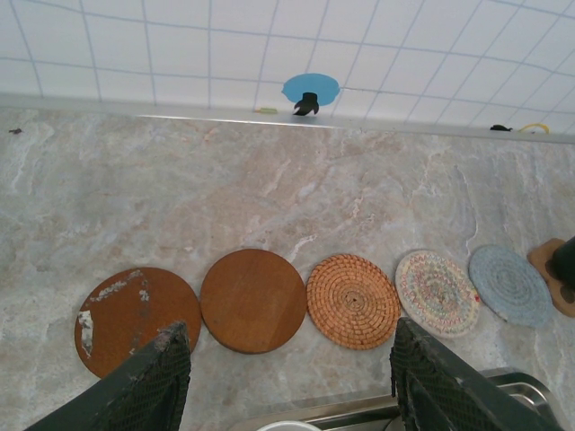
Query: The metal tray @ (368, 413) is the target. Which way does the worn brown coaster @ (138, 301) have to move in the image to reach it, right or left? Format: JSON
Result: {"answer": "right"}
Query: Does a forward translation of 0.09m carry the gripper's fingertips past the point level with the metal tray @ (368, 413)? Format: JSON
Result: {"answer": false}
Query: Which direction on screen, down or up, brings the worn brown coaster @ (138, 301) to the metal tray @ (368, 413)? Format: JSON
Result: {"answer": "down"}
